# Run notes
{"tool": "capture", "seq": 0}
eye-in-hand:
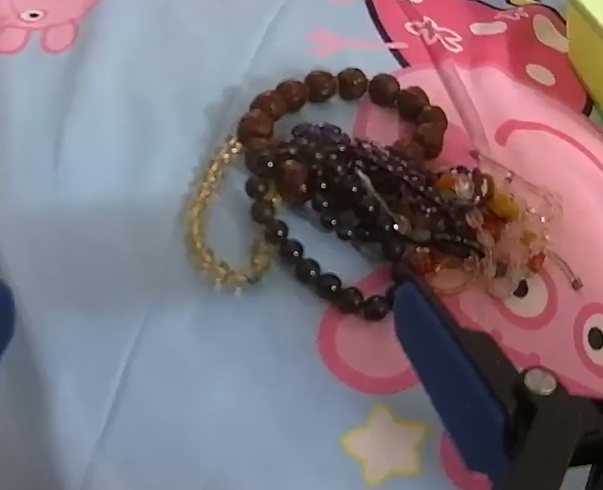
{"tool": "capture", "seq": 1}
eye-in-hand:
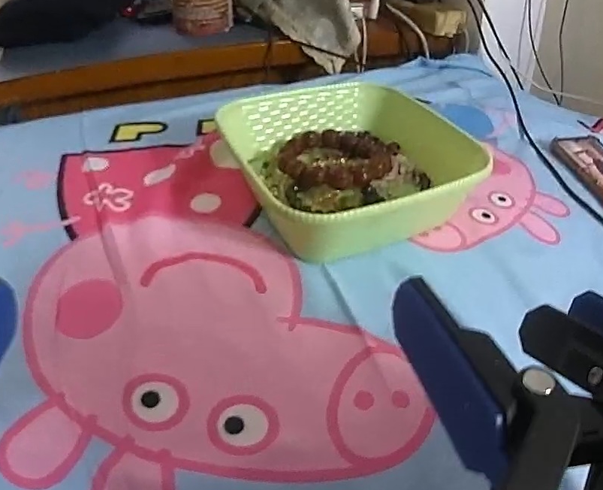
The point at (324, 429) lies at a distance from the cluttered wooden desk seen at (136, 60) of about 0.458m.
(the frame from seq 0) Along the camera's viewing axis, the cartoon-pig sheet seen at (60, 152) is 0.189m out.
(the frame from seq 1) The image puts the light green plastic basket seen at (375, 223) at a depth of 0.280m.
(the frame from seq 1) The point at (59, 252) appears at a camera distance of 0.287m.
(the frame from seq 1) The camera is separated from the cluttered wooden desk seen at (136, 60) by 0.486m.
